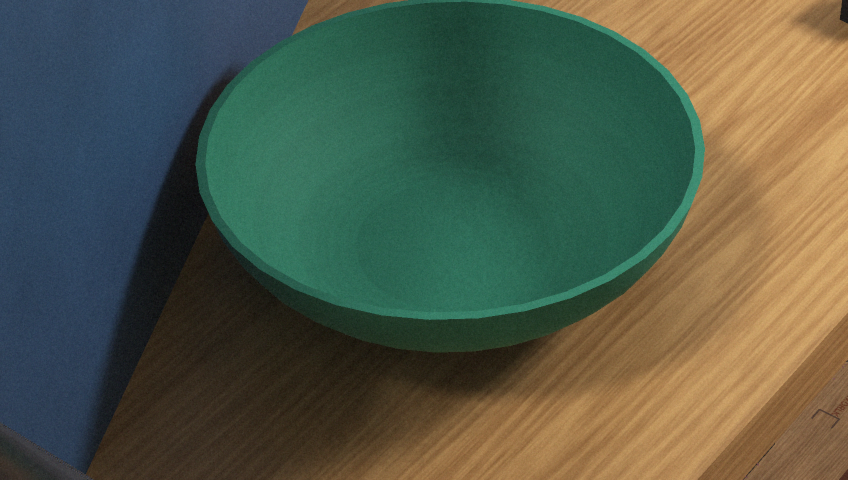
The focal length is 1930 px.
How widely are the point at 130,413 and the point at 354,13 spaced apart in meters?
0.162

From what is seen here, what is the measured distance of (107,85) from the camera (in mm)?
544

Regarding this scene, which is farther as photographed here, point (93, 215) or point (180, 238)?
point (180, 238)

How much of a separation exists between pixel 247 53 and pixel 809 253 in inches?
8.06

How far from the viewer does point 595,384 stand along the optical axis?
1.921 ft

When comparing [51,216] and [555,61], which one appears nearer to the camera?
[51,216]

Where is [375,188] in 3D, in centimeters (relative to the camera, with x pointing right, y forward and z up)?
(-1.6, 65.0, 1.7)

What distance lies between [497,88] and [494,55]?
1.1cm

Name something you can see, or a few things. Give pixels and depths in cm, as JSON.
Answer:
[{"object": "bowl", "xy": [450, 171], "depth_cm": 65.6}]

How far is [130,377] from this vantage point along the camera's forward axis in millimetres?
594

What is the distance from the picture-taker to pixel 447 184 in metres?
0.652

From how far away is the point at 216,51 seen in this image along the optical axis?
25.10 inches

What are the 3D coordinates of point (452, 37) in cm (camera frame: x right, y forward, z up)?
(1.0, 66.3, 7.0)

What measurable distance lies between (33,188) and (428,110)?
0.196 metres

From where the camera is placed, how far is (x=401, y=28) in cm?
66.1

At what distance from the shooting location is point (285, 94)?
64.6 centimetres

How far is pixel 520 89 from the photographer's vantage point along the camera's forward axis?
2.170ft

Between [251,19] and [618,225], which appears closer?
[618,225]
